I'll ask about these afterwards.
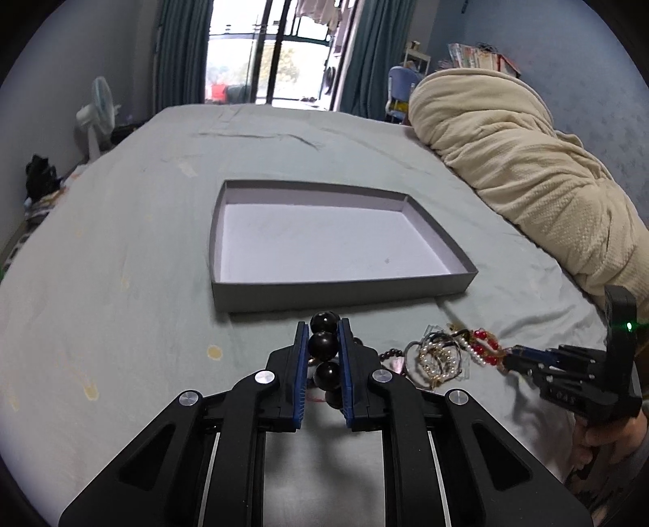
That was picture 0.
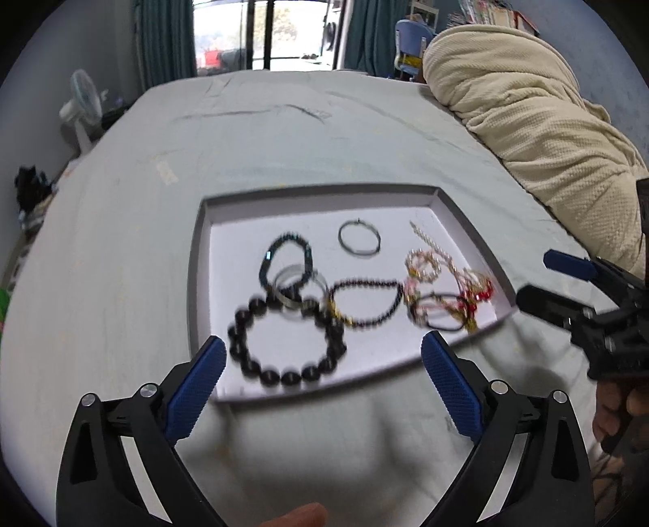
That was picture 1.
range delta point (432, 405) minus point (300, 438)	2.3 centimetres
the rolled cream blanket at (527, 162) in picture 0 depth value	47.7 centimetres
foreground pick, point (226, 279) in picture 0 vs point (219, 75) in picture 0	point (226, 279) in picture 0
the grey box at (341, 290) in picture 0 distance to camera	20.4 centimetres
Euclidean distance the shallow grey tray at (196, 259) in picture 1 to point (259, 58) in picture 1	255.2 centimetres
